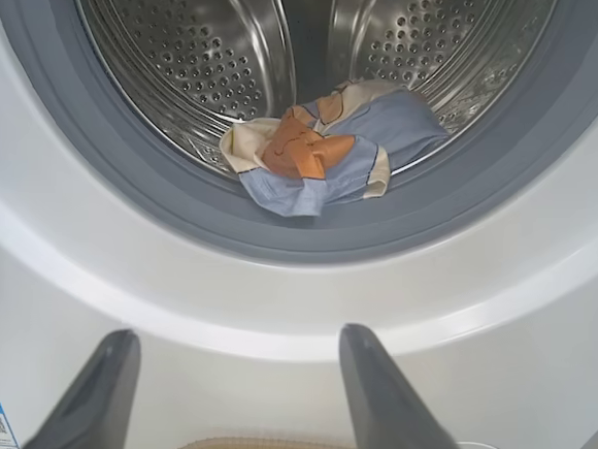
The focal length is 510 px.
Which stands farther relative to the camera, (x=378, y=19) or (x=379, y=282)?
(x=378, y=19)

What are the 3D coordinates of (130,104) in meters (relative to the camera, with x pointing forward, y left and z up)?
(0.321, 0.108, 0.077)

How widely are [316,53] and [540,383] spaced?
1.342 ft

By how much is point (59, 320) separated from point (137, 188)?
11.8 cm

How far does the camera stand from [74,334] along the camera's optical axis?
0.347 m

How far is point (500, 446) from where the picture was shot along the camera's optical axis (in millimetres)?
443

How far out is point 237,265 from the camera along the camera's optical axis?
0.344 metres

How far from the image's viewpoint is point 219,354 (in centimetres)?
36.4

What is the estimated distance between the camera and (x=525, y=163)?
30.7 cm

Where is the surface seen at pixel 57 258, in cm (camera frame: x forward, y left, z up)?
(32.4, 16.1, -2.3)

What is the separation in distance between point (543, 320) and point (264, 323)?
0.192 m

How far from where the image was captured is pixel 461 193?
0.319 metres

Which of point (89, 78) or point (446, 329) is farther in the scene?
point (446, 329)

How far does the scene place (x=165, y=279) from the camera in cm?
34.5

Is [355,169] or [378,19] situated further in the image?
[378,19]

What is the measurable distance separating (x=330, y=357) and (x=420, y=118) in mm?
200

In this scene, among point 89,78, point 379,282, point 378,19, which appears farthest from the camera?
point 378,19

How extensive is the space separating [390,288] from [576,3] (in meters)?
0.197

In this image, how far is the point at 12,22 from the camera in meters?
0.247

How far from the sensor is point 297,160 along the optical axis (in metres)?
0.345

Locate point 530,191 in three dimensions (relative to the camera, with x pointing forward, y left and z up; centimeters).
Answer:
(32.1, -14.1, 1.9)

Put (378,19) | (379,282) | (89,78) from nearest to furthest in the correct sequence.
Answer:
1. (89,78)
2. (379,282)
3. (378,19)

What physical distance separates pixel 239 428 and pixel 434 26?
0.480 m
